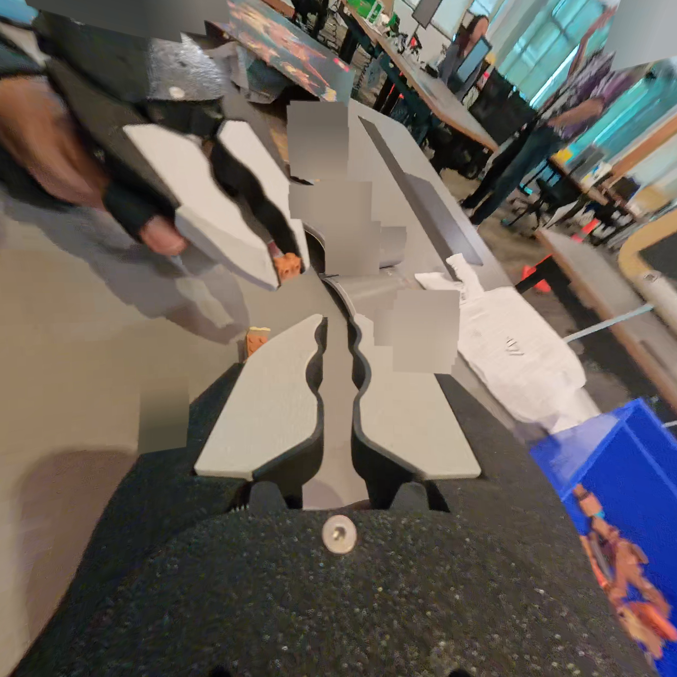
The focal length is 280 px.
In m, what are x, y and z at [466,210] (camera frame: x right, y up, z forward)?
(1.370, 1.374, 3.045)

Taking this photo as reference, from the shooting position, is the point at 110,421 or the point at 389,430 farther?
the point at 110,421

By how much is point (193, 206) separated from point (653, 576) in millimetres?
527

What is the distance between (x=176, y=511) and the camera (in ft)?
0.183

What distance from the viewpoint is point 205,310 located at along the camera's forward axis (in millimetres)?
236

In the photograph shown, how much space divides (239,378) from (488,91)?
5209mm

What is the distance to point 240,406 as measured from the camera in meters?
0.079

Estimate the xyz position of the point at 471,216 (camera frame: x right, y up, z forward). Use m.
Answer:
(1.332, 1.222, 2.841)

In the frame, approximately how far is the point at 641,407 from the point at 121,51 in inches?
18.86

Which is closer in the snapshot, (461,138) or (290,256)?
(290,256)

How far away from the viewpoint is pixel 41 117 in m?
0.139

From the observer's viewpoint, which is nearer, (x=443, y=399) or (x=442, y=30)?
(x=443, y=399)

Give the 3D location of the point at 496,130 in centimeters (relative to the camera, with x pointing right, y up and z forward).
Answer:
(141.9, 186.1, 254.3)

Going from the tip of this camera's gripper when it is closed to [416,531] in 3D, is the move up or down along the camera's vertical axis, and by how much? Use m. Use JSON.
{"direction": "down", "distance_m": 0.044}

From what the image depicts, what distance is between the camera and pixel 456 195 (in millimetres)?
3391

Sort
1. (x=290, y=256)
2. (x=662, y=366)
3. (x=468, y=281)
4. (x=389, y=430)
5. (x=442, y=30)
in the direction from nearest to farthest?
1. (x=389, y=430)
2. (x=290, y=256)
3. (x=468, y=281)
4. (x=662, y=366)
5. (x=442, y=30)

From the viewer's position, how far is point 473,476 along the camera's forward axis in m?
0.063

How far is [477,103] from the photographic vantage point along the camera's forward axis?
150.10 inches

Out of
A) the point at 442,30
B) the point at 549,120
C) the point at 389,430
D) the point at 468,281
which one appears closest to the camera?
the point at 389,430

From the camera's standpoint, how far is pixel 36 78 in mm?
151

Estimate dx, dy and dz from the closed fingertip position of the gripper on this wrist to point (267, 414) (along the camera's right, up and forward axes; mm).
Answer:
(-19, -30, -67)

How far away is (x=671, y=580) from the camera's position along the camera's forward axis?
28.6 centimetres

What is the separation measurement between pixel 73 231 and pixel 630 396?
1.876 meters

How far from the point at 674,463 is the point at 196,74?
1.628 ft

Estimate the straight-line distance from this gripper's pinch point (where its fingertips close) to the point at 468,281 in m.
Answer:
0.340

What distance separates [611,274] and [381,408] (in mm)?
2312

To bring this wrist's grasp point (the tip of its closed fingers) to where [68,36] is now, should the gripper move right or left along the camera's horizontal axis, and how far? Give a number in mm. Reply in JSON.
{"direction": "left", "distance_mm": 112}
